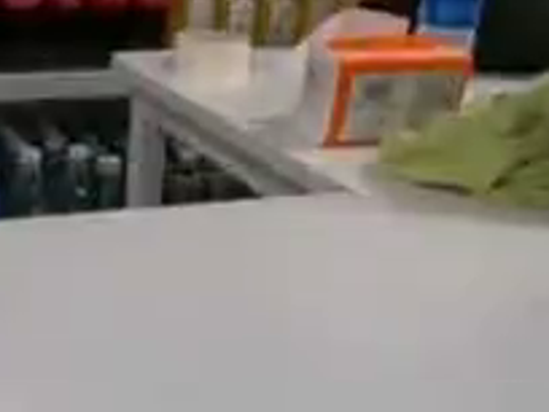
the spot at pixel (383, 246) camera depth:
661 millimeters
additional distance the spot at pixel (92, 192) beyond the spot at pixel (44, 286):
931 millimeters
camera-to-spot at pixel (499, 214) distance:
758 millimeters
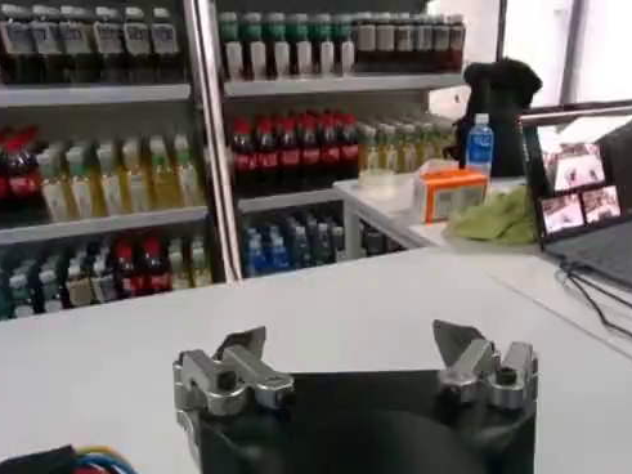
the spot at pixel (475, 204) camera depth:
901 millimeters
camera-to-spot at pixel (382, 111) distance:
1803 millimeters
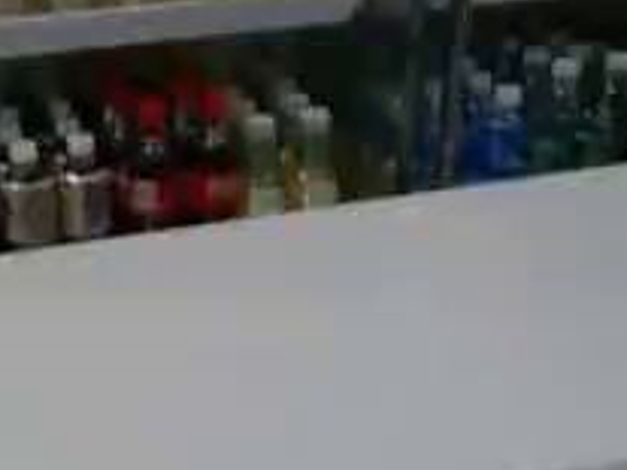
the spot at pixel (374, 156) camera depth:
1269 millimeters
camera-to-spot at pixel (280, 68) distance:
1242 millimeters
